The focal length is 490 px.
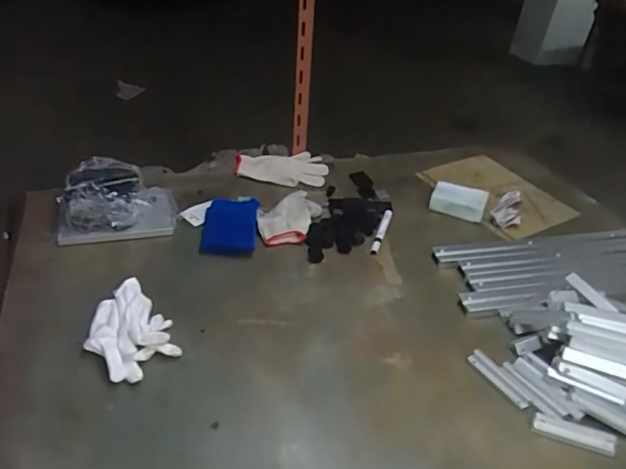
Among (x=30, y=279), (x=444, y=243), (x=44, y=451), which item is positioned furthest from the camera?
(x=444, y=243)

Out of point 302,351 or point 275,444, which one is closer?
point 275,444

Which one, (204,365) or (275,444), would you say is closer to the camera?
(275,444)

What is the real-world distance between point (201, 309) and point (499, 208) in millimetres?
647

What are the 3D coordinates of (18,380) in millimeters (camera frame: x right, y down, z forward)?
(-390, 194, 642)

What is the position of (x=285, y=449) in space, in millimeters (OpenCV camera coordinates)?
(-35, 271, 621)

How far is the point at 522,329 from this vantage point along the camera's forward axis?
2.605 ft

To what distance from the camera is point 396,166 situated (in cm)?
120.0

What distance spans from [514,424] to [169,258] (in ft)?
1.987

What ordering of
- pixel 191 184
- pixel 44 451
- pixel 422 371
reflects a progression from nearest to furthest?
pixel 44 451
pixel 422 371
pixel 191 184

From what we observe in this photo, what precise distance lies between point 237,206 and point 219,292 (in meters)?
0.246

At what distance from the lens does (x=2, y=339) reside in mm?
700

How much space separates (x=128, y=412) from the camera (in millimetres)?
629

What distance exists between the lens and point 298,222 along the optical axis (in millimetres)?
986

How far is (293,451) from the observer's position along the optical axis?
62.0 centimetres

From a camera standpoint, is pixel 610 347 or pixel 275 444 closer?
pixel 275 444

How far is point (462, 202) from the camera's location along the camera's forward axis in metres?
1.053

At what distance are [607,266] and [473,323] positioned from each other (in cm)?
30.9

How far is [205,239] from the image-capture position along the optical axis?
0.932 metres

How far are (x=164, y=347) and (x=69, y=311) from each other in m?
0.174

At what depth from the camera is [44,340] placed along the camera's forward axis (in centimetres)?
70.7

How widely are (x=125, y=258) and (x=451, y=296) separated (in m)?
0.580

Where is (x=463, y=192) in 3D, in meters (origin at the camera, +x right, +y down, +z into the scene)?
(0.320, -0.090, 1.069)
